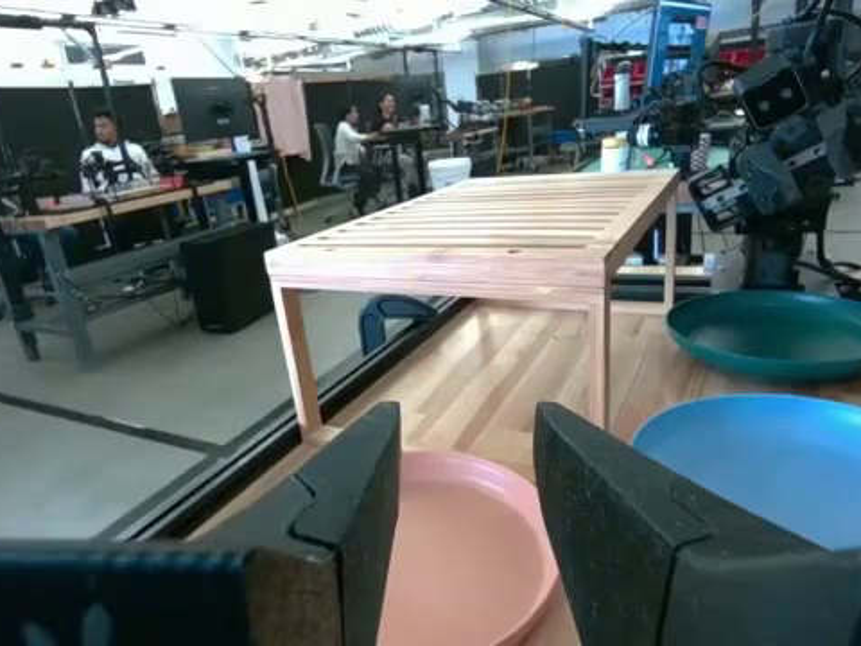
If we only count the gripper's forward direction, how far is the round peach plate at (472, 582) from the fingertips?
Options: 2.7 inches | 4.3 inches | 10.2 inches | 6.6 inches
6.6 inches
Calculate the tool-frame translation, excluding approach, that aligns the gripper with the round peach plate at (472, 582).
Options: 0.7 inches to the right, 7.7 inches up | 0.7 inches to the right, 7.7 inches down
0.7 inches to the right, 7.7 inches down
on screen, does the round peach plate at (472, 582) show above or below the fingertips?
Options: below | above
below
